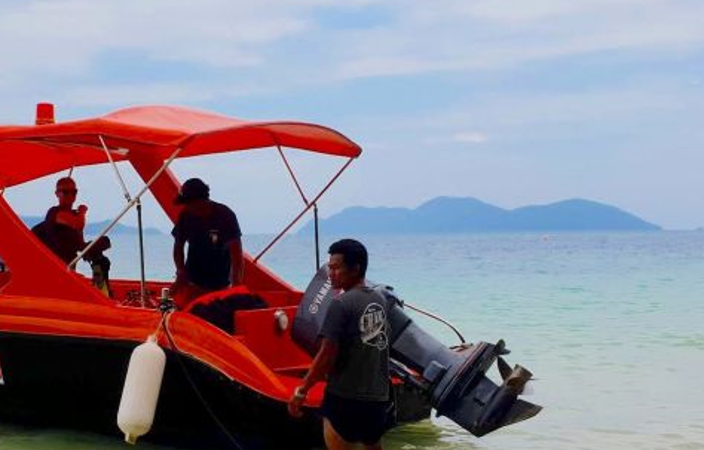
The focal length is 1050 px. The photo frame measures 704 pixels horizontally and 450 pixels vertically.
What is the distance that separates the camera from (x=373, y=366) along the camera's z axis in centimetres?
608

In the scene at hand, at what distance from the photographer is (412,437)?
8.76 m

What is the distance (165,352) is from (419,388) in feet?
5.66

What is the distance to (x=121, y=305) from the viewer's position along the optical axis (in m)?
7.21

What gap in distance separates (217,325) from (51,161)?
130 inches

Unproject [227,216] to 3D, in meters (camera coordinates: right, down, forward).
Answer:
(-0.97, -0.07, 8.12)

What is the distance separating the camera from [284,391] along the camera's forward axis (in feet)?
21.9

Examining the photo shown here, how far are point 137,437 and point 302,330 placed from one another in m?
1.39

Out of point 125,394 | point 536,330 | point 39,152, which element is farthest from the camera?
point 536,330

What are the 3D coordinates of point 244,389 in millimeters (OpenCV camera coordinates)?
(-693, 1054, 6732)

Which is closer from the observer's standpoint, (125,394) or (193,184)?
(125,394)

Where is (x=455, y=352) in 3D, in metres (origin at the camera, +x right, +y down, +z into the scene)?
(0.70, 0.88, 7.45)

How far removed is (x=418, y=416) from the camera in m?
7.59

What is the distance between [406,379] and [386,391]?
114 centimetres

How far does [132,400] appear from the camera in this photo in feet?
21.8

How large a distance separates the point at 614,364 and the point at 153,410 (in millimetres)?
8589

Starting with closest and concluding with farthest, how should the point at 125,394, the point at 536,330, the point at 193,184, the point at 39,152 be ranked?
1. the point at 125,394
2. the point at 193,184
3. the point at 39,152
4. the point at 536,330

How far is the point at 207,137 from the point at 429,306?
19583 millimetres

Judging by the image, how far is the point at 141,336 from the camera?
272 inches

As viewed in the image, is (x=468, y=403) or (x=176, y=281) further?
(x=176, y=281)

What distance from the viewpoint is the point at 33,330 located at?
7.28 metres

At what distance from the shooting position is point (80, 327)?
7.11 metres

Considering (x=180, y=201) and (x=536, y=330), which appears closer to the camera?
(x=180, y=201)
